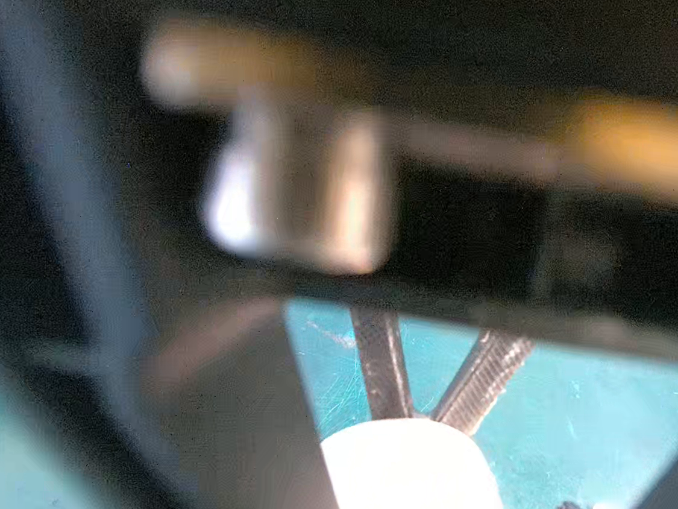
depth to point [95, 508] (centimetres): 29.7
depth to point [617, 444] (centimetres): 24.2
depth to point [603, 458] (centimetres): 23.9
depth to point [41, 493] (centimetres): 31.3
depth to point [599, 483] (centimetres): 22.9
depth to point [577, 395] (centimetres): 27.3
